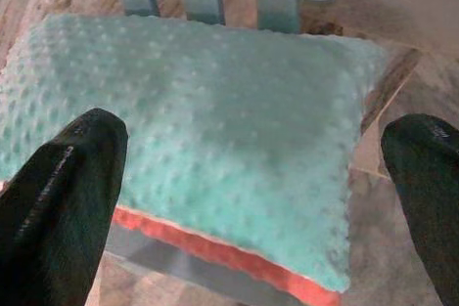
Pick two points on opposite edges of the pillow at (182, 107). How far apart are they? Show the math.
Physical span ≈ 22.8 cm
Edges: (140, 229), (211, 26)
Apparent span = √((211 − 140)² + (229 − 26)²) = 215 px
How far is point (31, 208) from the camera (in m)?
0.062
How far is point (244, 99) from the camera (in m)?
0.351
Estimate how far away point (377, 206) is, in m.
0.732
